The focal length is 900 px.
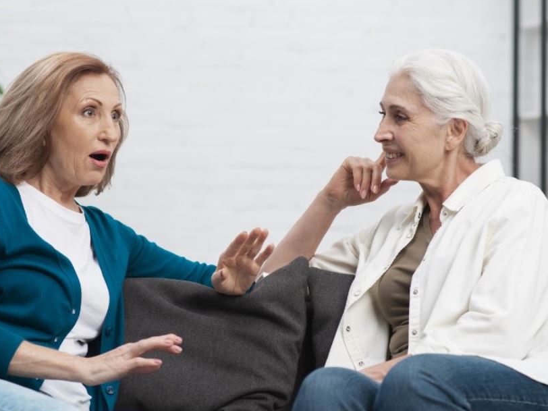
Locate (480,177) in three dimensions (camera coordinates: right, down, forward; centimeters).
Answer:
(50, -7, 219)

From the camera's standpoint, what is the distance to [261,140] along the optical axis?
442 cm

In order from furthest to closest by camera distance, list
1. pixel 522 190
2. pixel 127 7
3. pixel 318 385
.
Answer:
1. pixel 127 7
2. pixel 522 190
3. pixel 318 385

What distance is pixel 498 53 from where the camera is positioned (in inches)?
181

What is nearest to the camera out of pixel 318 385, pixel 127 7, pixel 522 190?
pixel 318 385

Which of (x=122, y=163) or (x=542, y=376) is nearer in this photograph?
(x=542, y=376)

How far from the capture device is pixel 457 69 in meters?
2.20

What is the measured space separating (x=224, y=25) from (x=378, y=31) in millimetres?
773

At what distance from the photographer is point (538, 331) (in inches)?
77.3

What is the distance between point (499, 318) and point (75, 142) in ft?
3.37

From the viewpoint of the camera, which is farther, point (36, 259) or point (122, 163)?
point (122, 163)

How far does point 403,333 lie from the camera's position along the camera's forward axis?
215 cm

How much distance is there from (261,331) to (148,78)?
2.36 metres

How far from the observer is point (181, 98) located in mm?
4364

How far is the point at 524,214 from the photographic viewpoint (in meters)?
2.00

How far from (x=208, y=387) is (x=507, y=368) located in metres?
0.74

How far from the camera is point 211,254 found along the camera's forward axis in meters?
4.41

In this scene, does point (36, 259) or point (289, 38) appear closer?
point (36, 259)

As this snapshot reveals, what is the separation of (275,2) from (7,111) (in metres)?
2.56

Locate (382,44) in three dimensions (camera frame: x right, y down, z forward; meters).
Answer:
(0.55, -0.81, 4.48)

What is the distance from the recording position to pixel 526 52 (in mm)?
4652

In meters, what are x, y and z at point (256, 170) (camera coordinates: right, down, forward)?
(-0.09, -0.17, 4.40)

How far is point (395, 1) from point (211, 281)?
261cm
